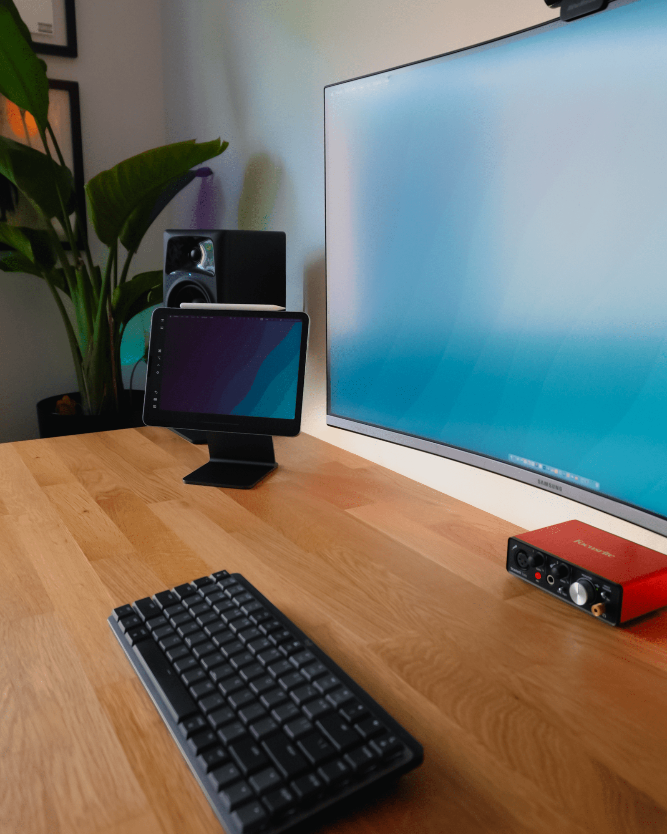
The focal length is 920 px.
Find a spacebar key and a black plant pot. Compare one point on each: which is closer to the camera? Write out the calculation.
Spacebar key: at (166, 681), depth ≈ 85.5 cm
Black plant pot: at (87, 420), depth ≈ 200.8 cm
Comparison: 85.5 < 200.8
Closer: spacebar key
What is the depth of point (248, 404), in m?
1.361
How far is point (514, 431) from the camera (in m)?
1.024
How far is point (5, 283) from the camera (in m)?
2.215
